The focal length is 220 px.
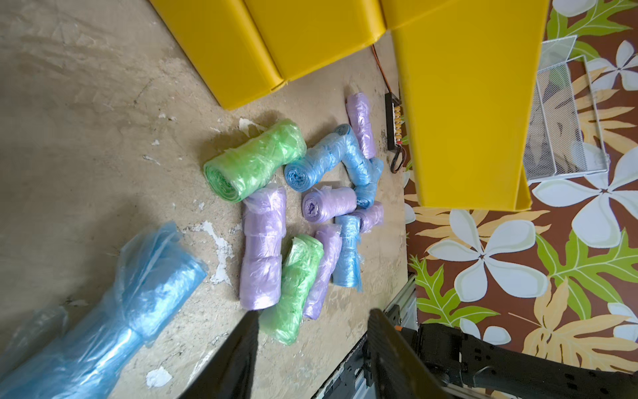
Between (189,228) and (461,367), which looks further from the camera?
(461,367)

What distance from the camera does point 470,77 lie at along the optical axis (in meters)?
0.112

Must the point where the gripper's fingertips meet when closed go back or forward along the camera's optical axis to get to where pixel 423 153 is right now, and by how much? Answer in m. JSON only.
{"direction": "forward", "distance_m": 0.054}

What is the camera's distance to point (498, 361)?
0.353 meters

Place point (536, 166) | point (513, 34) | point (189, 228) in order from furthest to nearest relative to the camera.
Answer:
point (536, 166) → point (189, 228) → point (513, 34)

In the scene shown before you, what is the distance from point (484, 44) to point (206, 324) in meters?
0.249

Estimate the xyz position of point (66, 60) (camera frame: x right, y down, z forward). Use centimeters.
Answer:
(-14.3, -7.3, 12.7)

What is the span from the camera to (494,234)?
0.616 metres

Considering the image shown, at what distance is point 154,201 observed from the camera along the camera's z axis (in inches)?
6.26

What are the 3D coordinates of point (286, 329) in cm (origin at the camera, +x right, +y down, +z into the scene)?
(-2.8, 11.7, 20.9)

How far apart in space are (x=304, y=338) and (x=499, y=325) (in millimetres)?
626

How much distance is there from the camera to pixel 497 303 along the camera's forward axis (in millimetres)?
609

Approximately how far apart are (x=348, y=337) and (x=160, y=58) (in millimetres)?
416

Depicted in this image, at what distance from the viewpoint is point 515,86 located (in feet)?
0.351

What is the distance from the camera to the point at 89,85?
134mm

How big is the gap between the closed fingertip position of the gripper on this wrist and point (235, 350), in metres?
0.036

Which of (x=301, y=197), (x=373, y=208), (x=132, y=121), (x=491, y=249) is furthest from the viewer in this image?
(x=491, y=249)

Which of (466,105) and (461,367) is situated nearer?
(466,105)

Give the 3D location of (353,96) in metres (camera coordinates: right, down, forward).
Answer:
(0.064, -0.163, 0.389)

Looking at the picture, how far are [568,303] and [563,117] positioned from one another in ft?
1.365

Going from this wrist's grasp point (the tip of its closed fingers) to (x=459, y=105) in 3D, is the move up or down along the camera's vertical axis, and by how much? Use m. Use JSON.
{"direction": "up", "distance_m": 0.097}

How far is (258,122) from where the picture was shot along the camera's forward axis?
239 millimetres

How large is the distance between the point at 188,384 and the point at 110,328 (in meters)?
0.091

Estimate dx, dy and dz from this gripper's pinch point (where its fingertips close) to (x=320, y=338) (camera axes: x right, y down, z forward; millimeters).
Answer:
(5, 134, 215)

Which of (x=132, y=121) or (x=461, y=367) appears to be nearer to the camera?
(x=132, y=121)

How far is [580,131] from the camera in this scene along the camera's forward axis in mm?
518

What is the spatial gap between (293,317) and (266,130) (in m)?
0.175
